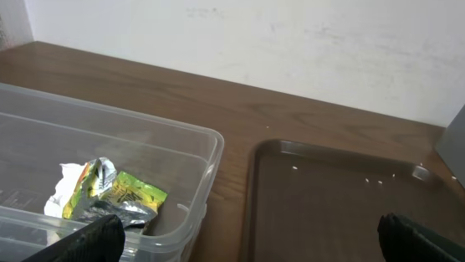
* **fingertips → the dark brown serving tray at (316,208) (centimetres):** 25.4
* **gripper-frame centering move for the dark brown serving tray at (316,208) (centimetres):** right 7.8; down 15.6
